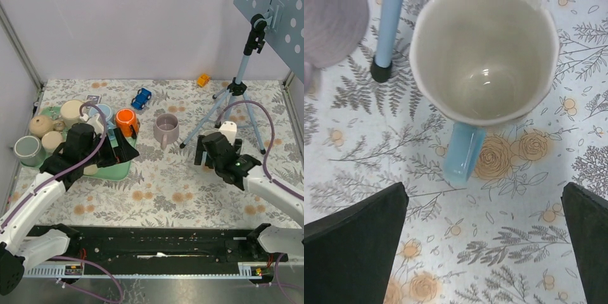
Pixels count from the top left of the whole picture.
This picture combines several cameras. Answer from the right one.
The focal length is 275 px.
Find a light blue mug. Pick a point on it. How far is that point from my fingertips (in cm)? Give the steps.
Where the fingertips would meet: at (483, 188), depth ~ 14.9 cm
Light blue mug: at (483, 60), depth ~ 25.0 cm
Ahead = object depth - fingertip depth = 25.0 - 14.9 = 10.1 cm
Right of the fingertips ~ -0.1 cm
Down from the fingertips ~ -10.5 cm
Distance = sqrt(ahead**2 + right**2 + down**2) = sqrt(10.1**2 + (-0.1)**2 + (-10.5)**2) = 14.6 cm
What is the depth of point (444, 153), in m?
0.262
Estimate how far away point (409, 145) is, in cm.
26.4
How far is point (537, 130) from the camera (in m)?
0.258
